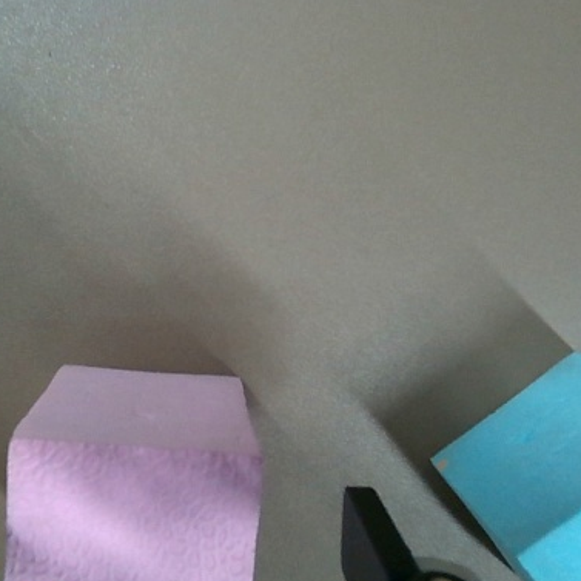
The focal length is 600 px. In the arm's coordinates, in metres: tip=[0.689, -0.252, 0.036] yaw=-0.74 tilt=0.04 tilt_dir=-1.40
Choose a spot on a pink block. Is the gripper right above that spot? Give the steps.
Pink block: pixel (137, 532)
Spot straight below the gripper: (167, 516)
Error right in the picture ≈ -0.005 m
Error up in the picture ≈ 0.010 m, after correcting for the viewing angle (in raw pixels, the point is below the landing spot)
Picture right, in the arm's axes = (cos(yaw), sin(yaw)) = (cos(-0.74), sin(-0.74)) = (0.738, -0.674)
Picture up, in the arm's axes = (-sin(yaw), cos(yaw)) = (0.674, 0.738)
Move = error right × picture right + error up × picture up = -0.005 × (0.738, -0.674) + 0.010 × (0.674, 0.738) = (0.003, 0.011) m
New position = tip + move = (0.689, -0.252) + (0.003, 0.011) = (0.692, -0.241) m
Distance to move = √(0.003² + 0.011²) = 0.011 m
Lined up (within 0.02 m)? 0.011 < 0.02, so yes
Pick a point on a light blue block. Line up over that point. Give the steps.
Light blue block: pixel (580, 461)
Spot straight below the gripper: (167, 516)
Error right in the picture ≈ 0.113 m
Error up in the picture ≈ 0.015 m
Picture right, in the arm's axes = (cos(yaw), sin(yaw)) = (cos(-0.74), sin(-0.74)) = (0.738, -0.674)
Picture up, in the arm's axes = (-sin(yaw), cos(yaw)) = (0.674, 0.738)
Move = error right × picture right + error up × picture up = 0.113 × (0.738, -0.674) + 0.015 × (0.674, 0.738) = (0.094, -0.065) m
New position = tip + move = (0.689, -0.252) + (0.094, -0.065) = (0.783, -0.317) m
Distance to move = √(0.094² + (-0.065)²) = 0.114 m
Lined up already (within 0.02 m)? 0.114 ≥ 0.02, so no
